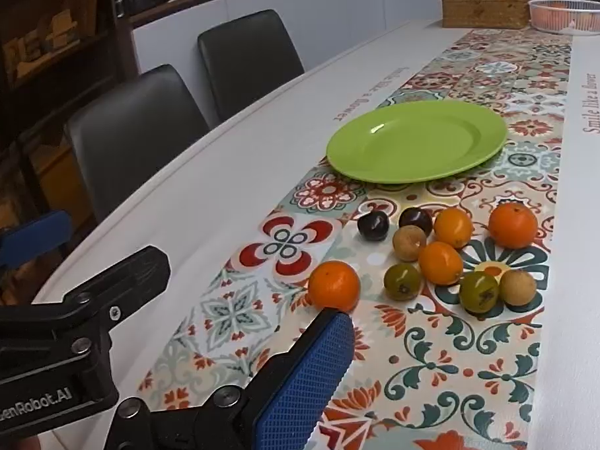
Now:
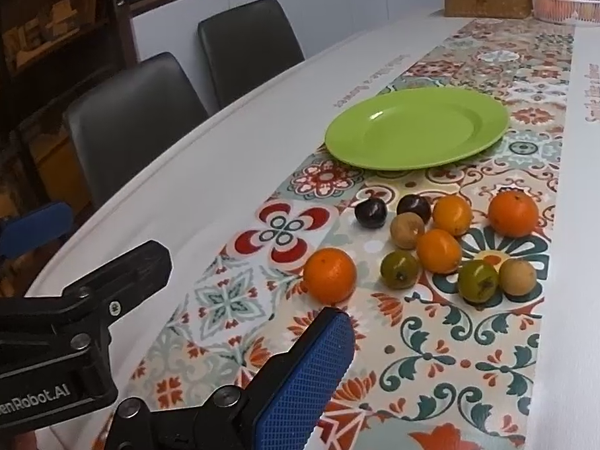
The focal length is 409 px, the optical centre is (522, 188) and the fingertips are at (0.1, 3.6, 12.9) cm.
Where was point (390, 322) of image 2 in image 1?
[393, 333]
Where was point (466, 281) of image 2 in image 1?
[467, 292]
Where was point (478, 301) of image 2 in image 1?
[479, 312]
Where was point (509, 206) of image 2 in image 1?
[508, 218]
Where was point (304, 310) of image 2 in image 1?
[310, 321]
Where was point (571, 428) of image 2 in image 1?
[570, 433]
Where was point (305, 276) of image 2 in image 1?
[310, 288]
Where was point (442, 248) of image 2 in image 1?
[443, 259]
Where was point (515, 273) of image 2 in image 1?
[515, 284]
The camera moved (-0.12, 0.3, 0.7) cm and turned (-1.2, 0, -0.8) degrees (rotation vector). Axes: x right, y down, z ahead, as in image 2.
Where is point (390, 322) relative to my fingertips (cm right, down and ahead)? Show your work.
Same point in image 1: (393, 333)
Lens distortion: too large to triangulate
Estimated depth ≈ 25.6 cm
Right of the camera ≈ -9.0 cm
Down from the camera ≈ 9.0 cm
Offset = (right, down, depth) − fingertips = (-9.0, 9.0, 25.6) − (0.1, 3.6, 12.9) = (-9.1, 5.4, 12.7) cm
Between the fingers? no
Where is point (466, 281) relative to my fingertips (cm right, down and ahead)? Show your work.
Same point in image 1: (467, 292)
Lens distortion: small
Without the rotation = (467, 292) rotated by (1.2, 0, 0.8) degrees = (466, 282)
Parallax in y = 282 − 281 = 1 px, too small to triangulate
Estimated depth ≈ 26.5 cm
Right of the camera = (x − centre x) × depth / focal length = (466 − 522) × 26.5 / 409 = -3.6 cm
Down from the camera = (y − centre y) × depth / focal length = (281 − 188) × 26.5 / 409 = 6.0 cm
Offset = (right, down, depth) − fingertips = (-3.6, 6.0, 26.5) − (0.1, 3.6, 12.9) = (-3.7, 2.4, 13.6) cm
Between the fingers? no
